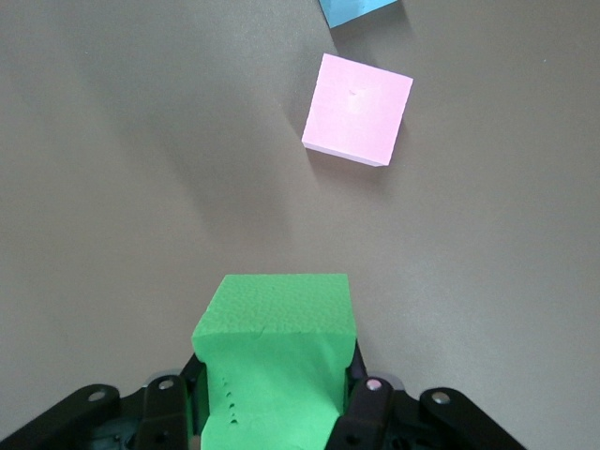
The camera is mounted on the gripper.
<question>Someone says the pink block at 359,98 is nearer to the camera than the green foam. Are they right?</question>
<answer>no</answer>
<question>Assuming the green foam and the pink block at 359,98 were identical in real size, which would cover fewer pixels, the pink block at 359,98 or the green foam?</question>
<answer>the pink block</answer>
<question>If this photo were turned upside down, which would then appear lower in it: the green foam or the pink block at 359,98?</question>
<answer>the pink block</answer>
